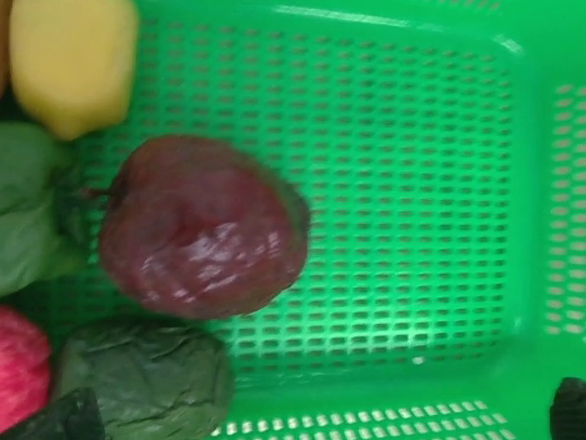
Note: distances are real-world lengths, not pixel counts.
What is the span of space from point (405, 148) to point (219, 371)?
0.146m

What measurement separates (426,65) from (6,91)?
0.644 ft

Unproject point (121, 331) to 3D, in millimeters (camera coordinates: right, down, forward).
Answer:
(-67, 44, 191)

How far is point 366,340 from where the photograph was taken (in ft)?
0.833

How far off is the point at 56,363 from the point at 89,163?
0.090m

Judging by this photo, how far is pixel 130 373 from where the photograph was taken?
0.182 m

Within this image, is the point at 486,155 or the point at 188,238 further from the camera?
the point at 486,155

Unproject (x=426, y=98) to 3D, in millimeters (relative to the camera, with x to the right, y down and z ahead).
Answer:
(71, -64, 257)

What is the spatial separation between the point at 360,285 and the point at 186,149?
121mm

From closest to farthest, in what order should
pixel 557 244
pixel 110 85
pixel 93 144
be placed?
pixel 110 85
pixel 93 144
pixel 557 244

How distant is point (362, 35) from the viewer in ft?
0.818

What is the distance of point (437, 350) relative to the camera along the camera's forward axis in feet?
0.857

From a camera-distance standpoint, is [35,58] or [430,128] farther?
[430,128]

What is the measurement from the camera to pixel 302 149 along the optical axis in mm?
245

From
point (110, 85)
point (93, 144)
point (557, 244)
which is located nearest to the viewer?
point (110, 85)

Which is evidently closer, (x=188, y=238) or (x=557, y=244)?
(x=188, y=238)

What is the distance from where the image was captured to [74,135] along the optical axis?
19.9 cm

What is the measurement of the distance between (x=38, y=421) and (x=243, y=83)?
0.619 feet

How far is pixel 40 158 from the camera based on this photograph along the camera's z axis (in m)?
0.180

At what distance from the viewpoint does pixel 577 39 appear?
23.7 cm

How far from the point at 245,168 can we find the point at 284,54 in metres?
0.090

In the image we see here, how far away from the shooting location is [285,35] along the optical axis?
0.795 feet

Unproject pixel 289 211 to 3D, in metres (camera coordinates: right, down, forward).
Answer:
(-0.001, -0.003, 0.186)
